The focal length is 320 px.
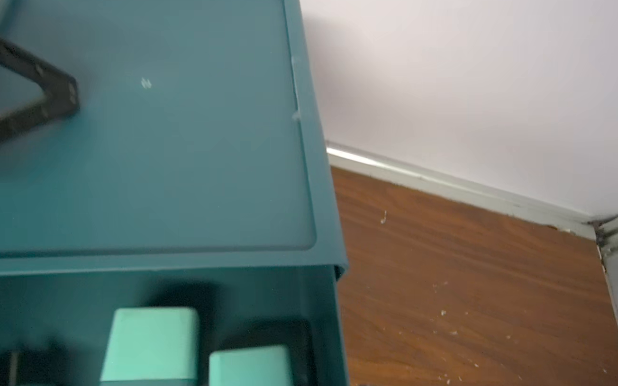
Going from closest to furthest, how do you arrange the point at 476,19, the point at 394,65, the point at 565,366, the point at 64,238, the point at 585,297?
the point at 64,238 < the point at 476,19 < the point at 394,65 < the point at 565,366 < the point at 585,297

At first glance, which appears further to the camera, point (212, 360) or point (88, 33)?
point (88, 33)

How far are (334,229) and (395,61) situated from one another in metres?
0.270

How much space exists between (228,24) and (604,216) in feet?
1.728

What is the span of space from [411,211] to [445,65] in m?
0.184

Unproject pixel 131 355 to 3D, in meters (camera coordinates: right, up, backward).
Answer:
(-0.083, -0.071, -0.133)

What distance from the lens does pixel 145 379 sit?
5.12 inches

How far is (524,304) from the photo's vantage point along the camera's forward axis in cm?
43.5

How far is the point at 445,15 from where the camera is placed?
0.325 metres

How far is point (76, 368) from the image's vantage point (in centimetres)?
14.4

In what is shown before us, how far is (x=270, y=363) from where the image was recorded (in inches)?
5.93

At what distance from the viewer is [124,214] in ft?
0.416

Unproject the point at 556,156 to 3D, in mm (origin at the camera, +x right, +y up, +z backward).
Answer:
(280, 36, -419)

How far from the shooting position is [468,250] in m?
0.459

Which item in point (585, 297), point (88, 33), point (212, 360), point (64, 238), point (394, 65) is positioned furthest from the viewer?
point (585, 297)

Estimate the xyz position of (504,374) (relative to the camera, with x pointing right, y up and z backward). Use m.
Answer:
(0.215, -0.192, -0.375)

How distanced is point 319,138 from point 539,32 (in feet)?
0.884

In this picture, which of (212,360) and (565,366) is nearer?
(212,360)

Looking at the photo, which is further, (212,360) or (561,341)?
(561,341)

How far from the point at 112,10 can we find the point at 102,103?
7.6 cm

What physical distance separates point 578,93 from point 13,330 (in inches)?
19.43

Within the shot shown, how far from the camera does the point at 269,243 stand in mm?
136

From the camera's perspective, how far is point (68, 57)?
167 millimetres
